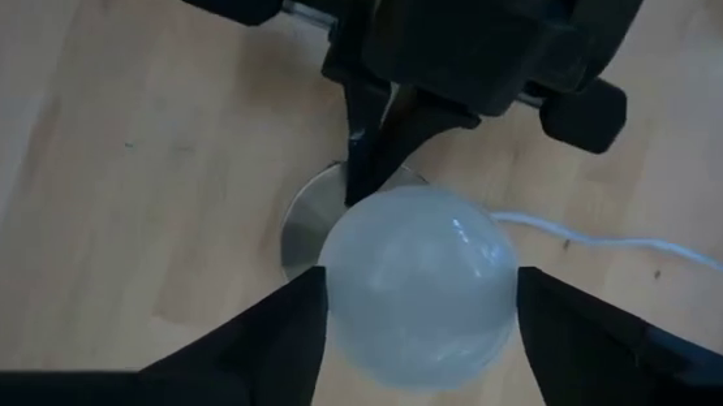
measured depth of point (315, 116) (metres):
0.253
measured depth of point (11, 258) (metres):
0.235
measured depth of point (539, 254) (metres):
0.271
